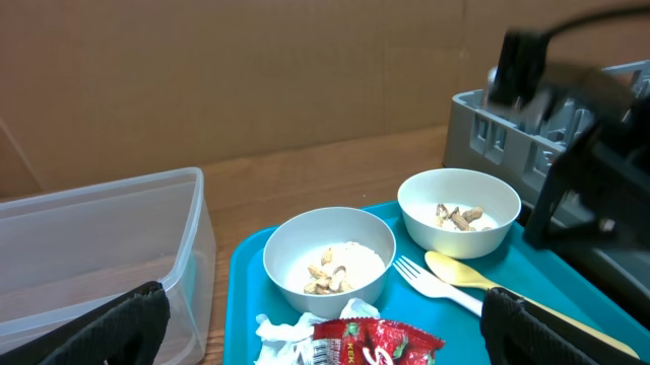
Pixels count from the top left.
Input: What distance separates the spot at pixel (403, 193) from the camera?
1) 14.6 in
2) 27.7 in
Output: 1
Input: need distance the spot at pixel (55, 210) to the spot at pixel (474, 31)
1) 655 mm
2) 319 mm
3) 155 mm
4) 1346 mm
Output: 1
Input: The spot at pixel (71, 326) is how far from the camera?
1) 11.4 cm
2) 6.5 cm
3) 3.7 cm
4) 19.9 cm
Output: 2
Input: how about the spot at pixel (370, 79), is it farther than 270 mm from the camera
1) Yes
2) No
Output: 1
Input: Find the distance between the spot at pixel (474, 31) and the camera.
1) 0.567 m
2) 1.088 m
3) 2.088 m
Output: 1
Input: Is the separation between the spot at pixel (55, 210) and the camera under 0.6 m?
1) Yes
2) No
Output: 1
